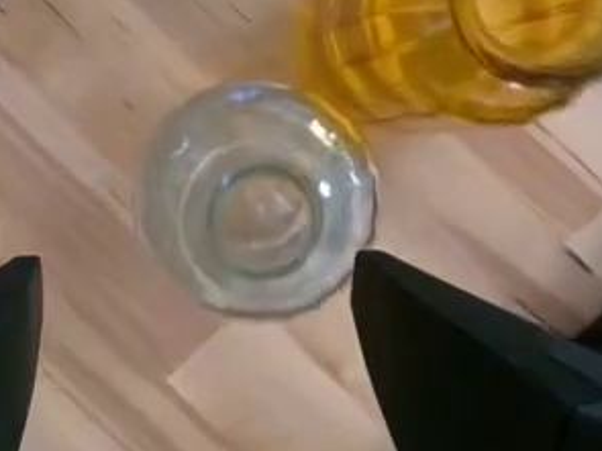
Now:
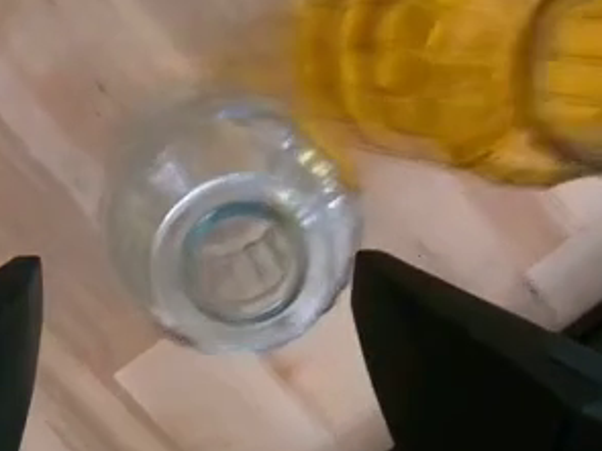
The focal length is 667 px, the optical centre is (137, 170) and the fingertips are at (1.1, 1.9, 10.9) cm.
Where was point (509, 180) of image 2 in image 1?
[487, 119]
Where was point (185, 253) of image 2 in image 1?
[208, 219]
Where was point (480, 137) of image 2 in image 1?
[445, 79]
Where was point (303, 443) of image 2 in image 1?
[360, 439]
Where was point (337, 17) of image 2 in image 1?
[325, 5]
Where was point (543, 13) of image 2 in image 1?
out of view
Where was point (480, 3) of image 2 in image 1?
out of view
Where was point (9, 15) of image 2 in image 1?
[41, 51]
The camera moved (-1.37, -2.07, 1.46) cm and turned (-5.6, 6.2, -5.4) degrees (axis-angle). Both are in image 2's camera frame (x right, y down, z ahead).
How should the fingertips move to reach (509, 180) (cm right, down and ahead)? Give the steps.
Match in image 1: (487, 119)
Lens distortion: small
Corrected for the turn = (487, 119) rotated by (5.6, -6.2, 5.4) degrees = (409, 86)
Parallax in x = 409 - 509 = -100 px
Pixels from centre = 409 - 137 = 272 px
Depth = (focal length * move right - pixels from centre * move ahead) / parallax = (667 * (-1.37) - 272 * 1.46) / (-100) = (-913.79 - 397.12) / (-100) = -1310.91 / (-100) = 13.1 cm
Right of the camera = (x - centre x) * depth / focal length = (509 - 137) * 13.1 / 667 = 7.3 cm
Down from the camera = (y - centre y) * depth / focal length = (180 - 170) * 13.1 / 667 = 0.2 cm
Offset = (right, down, depth) - fingertips = (7.3, 0.2, 13.1) - (1.1, 1.9, 10.9) = (6.2, -1.7, 2.2) cm
Between the fingers? no
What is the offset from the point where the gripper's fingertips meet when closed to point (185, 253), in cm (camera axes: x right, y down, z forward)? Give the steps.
Match in image 1: (208, 219)
Lens distortion: small
Corrected for the turn = (208, 219) rotated by (5.6, -6.2, 5.4) degrees = (134, 157)
Parallax in y = 157 - 253 = -96 px
Pixels from centre = 157 - 170 = -13 px
Depth = (focal length * move down - pixels from centre * move ahead) / parallax = (667 * (-2.07) - (-13) * 1.46) / (-96) = (-1380.69 - (-18.98)) / (-96) = -1361.71 / (-96) = 14.2 cm
Right of the camera = (x - centre x) * depth / focal length = (185 - 137) * 14.2 / 667 = 1.0 cm
Down from the camera = (y - centre y) * depth / focal length = (253 - 170) * 14.2 / 667 = 1.8 cm
Offset = (right, down, depth) - fingertips = (1.0, 1.8, 14.2) - (1.1, 1.9, 10.9) = (-0.1, -0.1, 3.3) cm
Between the fingers? no
